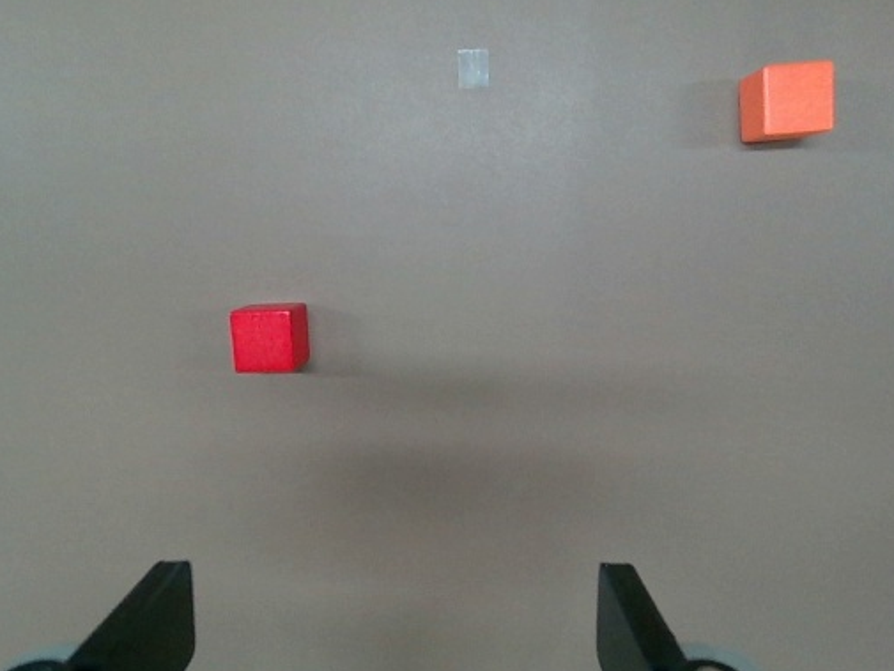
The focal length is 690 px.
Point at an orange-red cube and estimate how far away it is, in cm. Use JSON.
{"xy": [783, 98], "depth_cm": 50.2}
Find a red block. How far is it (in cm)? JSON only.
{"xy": [268, 333], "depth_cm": 53.5}
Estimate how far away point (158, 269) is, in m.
0.585
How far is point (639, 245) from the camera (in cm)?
55.8
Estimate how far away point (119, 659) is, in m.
0.116
